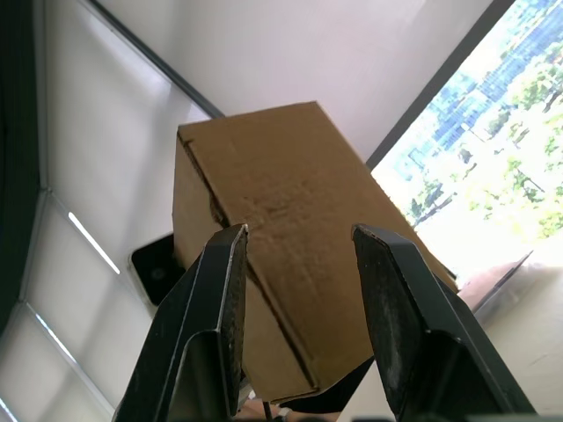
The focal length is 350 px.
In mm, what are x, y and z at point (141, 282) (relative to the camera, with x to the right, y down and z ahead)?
(-87, 46, 212)

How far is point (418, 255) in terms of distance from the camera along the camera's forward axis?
0.075 meters

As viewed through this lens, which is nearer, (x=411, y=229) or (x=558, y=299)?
(x=411, y=229)

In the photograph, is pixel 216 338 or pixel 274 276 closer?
pixel 216 338

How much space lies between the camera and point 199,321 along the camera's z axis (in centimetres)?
6.2

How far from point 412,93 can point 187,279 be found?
0.879m

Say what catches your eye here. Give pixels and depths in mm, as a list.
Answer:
- box (290, 194): 131 mm

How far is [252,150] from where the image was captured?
5.33 inches

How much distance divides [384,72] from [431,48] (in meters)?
0.112

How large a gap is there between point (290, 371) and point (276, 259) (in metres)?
0.035

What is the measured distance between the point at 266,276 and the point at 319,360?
0.029 m

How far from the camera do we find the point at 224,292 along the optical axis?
68 millimetres

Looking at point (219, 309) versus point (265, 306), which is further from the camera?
point (265, 306)

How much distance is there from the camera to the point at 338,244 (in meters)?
0.124

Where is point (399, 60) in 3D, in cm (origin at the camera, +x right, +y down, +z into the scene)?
(28.1, -35.5, 81.4)

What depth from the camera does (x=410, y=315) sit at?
0.064 metres

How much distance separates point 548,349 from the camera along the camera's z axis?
0.341m

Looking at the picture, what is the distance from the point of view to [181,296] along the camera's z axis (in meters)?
0.068
